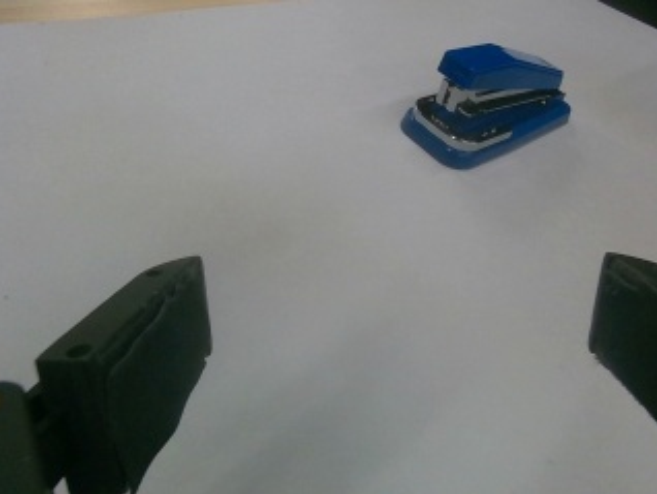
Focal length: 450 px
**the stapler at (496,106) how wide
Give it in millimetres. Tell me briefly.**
The real width of the stapler at (496,106) is roughly 69 millimetres.

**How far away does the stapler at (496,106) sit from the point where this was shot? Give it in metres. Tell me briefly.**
Seen from the camera, the stapler at (496,106) lies at a depth of 0.278 metres.

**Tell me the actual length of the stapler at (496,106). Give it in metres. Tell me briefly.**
End to end, the stapler at (496,106) spans about 0.107 metres.

